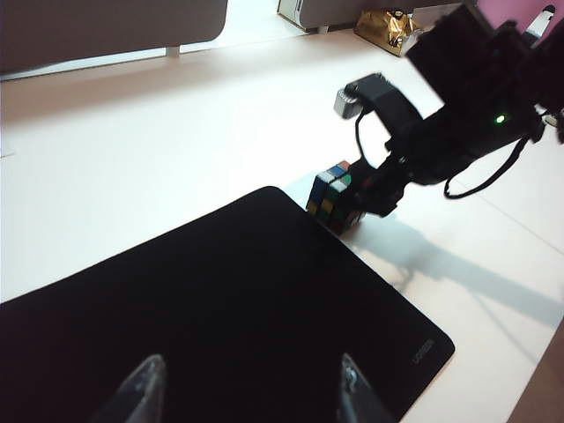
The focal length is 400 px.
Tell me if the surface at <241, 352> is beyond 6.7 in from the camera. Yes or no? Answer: Yes
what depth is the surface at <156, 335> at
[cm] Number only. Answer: 34.9
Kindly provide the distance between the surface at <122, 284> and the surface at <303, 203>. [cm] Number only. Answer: 23.9
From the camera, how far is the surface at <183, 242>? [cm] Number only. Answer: 42.6
